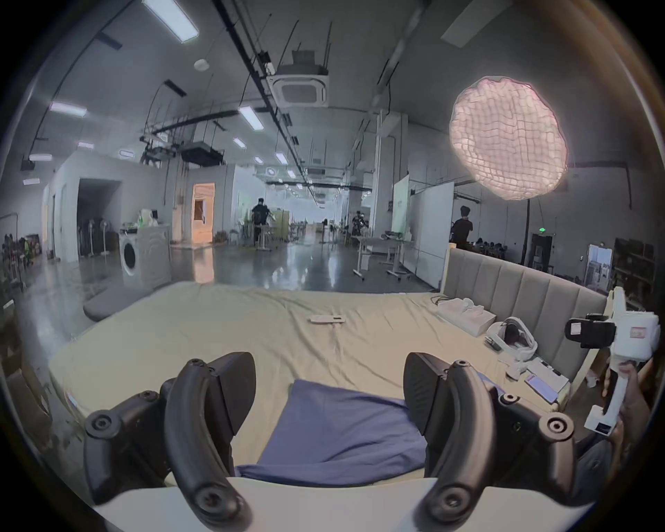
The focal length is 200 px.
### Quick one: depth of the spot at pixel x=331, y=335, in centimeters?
75.5

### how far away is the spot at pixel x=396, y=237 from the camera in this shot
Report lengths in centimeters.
385.6

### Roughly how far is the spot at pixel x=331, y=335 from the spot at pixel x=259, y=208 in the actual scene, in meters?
6.332

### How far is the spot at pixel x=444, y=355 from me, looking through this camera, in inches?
24.5

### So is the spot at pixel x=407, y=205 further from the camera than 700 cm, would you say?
no

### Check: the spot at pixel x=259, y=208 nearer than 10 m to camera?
yes

